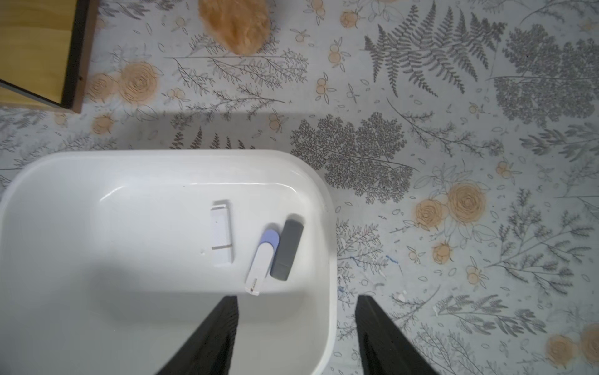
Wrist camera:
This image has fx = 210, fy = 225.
(1) Could you work out the distance between the spot at pixel x=501, y=304 and the spot at pixel x=226, y=348? In millimeters, please. Roughly is fine. Answer in JSON.
Solution: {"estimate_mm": 272}
(2) Could you estimate how far the spot at pixel x=501, y=304 is from the camera? In millimeters, please. Roughly is fine. Answer in JSON.
Solution: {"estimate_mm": 210}
(3) Okay, how far behind the spot at pixel x=226, y=348 does the spot at pixel x=429, y=355 sit? In millimeters, please. Roughly is fine. Answer in JSON.
Solution: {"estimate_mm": 126}
